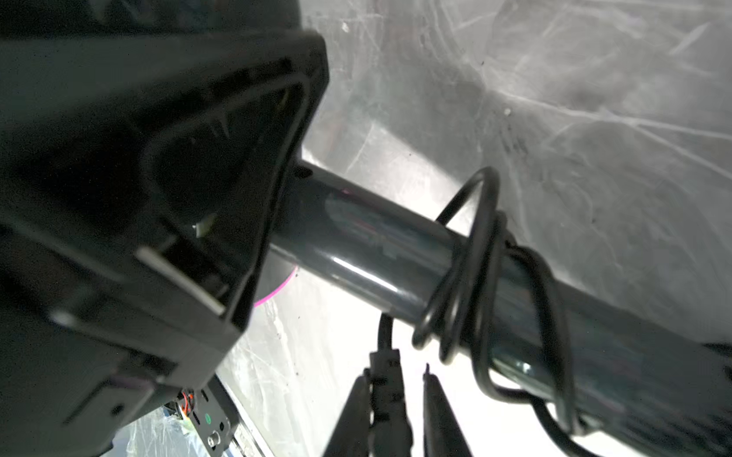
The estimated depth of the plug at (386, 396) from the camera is 3.2 inches.
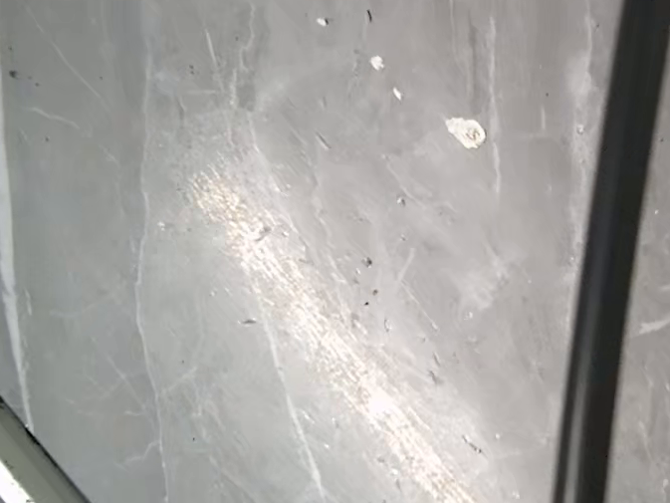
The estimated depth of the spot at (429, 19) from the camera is 8.8 inches.
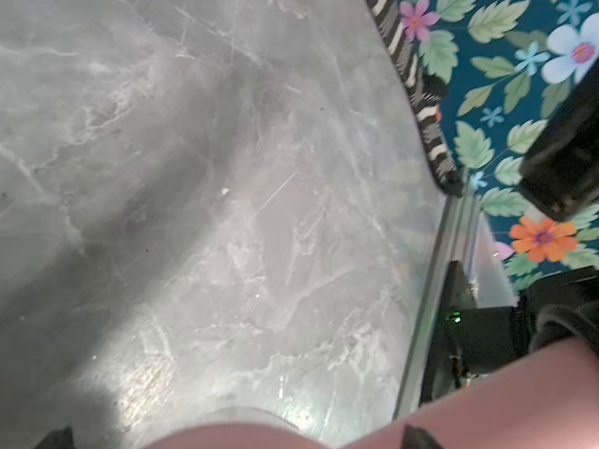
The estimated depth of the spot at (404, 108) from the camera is 20.1 inches.
